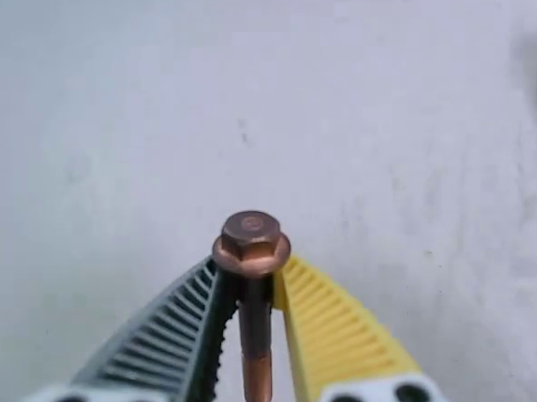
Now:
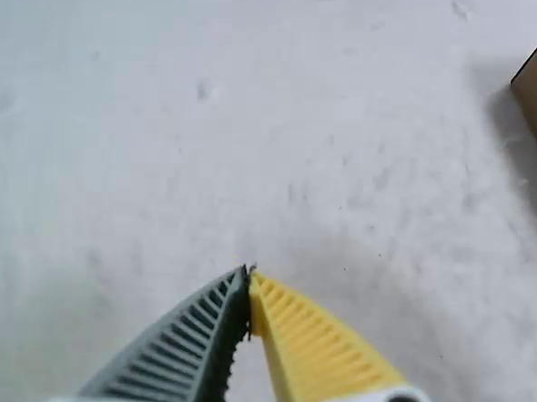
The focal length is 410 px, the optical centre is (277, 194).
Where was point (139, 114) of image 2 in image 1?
[200, 195]
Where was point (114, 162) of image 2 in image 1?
[187, 246]
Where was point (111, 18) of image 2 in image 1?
[158, 104]
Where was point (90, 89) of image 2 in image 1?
[154, 178]
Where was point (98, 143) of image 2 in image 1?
[170, 230]
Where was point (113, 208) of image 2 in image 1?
hidden
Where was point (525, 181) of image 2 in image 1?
out of view
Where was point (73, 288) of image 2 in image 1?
hidden
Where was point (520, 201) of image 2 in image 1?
out of view
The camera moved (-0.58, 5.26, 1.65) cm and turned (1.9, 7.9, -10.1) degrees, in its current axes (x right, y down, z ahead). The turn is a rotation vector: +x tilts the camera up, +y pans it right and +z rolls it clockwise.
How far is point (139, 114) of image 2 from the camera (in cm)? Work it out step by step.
In image 1: (200, 195)
Lens distortion: small
With the camera's turn undone = (200, 195) rotated by (-1.9, -7.9, 10.1) degrees = (140, 190)
Disparity in y = 190 - 114 = 76 px
Pixels from centre = 190 - 194 = -4 px
Depth = (focal length * move down - pixels from centre * move ahead) / disparity = (410 * 5.26 - (-4) * 1.65) / 76 = (2156.6 - (-6.6)) / 76 = 2163.2 / 76 = 28.5 cm
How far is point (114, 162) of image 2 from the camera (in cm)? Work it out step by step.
In image 1: (187, 246)
Lens distortion: small
With the camera's turn undone = (187, 246) rotated by (-1.9, -7.9, 10.1) degrees = (116, 240)
Disparity in y = 240 - 162 = 78 px
Pixels from centre = 240 - 194 = 46 px
Depth = (focal length * move down - pixels from centre * move ahead) / disparity = (410 * 5.26 - 46 * 1.65) / 78 = (2156.6 - 75.9) / 78 = 2080.7 / 78 = 26.7 cm
